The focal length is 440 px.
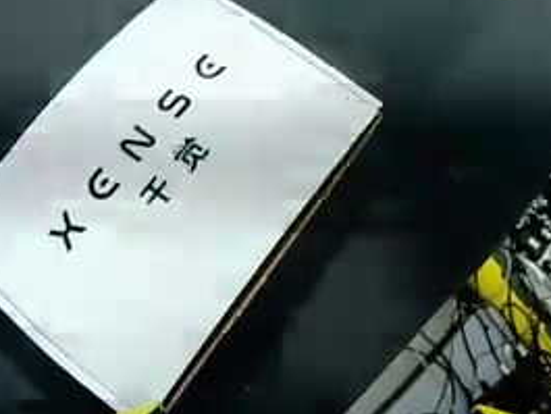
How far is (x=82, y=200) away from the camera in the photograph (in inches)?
7.61

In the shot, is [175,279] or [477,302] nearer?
[175,279]

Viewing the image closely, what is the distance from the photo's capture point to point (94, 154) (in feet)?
0.65

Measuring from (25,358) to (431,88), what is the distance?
0.992 feet

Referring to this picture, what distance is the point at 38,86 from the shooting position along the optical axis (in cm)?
24.8

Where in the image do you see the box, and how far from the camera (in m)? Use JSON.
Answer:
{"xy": [173, 184], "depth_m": 0.200}

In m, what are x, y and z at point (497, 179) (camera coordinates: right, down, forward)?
(0.148, -0.021, 0.268)

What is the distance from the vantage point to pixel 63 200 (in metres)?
0.19

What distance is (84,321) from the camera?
7.07 inches

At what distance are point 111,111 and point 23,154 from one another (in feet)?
0.17

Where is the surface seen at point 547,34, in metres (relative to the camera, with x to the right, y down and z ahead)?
(0.232, -0.160, 0.311)

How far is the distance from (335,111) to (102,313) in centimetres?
14.8

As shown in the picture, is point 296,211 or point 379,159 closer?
point 296,211

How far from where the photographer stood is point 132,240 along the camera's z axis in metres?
0.19

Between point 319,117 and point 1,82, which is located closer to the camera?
point 319,117

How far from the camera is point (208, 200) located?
0.20 m

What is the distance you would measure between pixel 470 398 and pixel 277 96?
0.92 m

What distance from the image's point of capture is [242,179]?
20.5 centimetres
